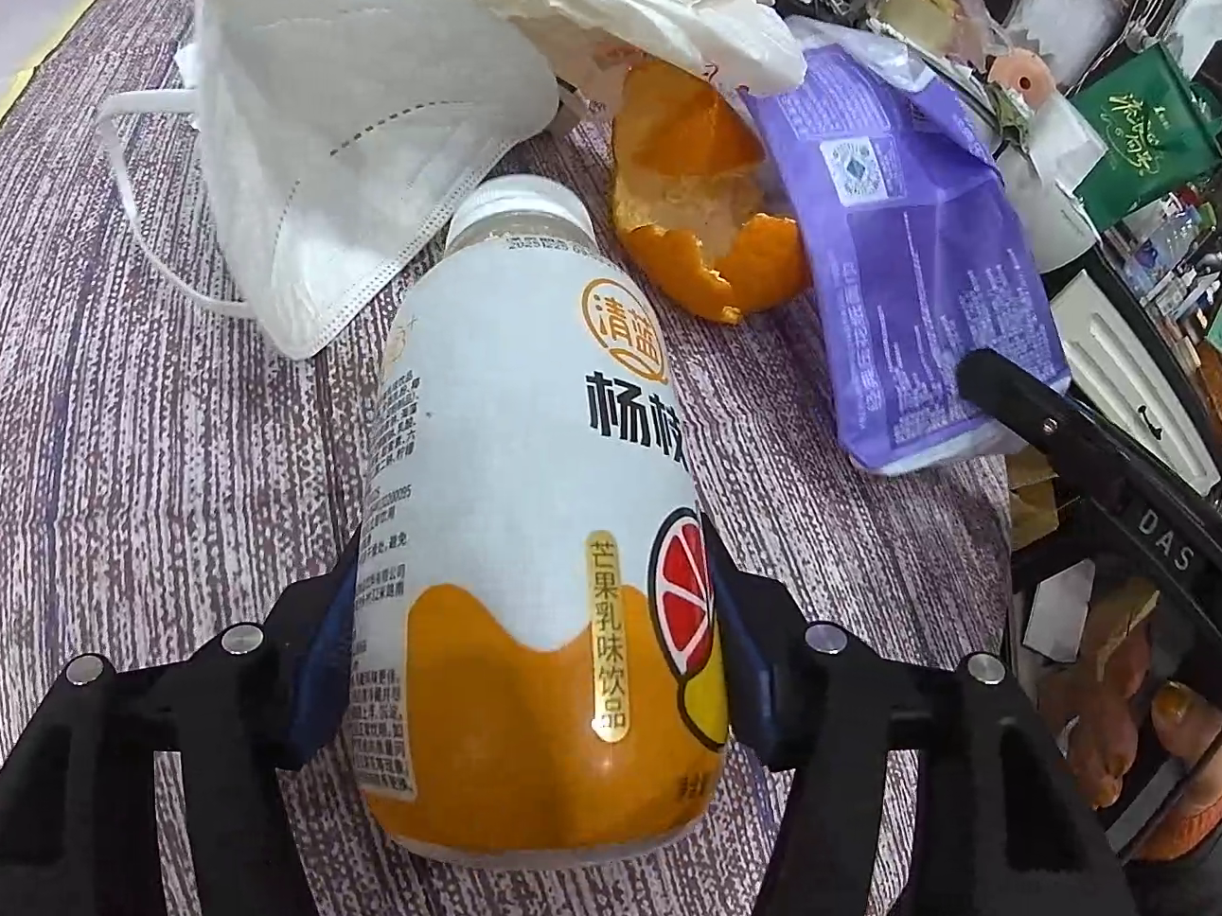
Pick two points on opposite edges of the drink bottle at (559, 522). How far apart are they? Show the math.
Physical size ≈ 5.4 cm
Opposite edges: (363, 522), (700, 522)
Size in the image = 700 − 363 = 337 px
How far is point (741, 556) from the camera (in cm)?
15.4
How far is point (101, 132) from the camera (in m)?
0.16
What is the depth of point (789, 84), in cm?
13.6
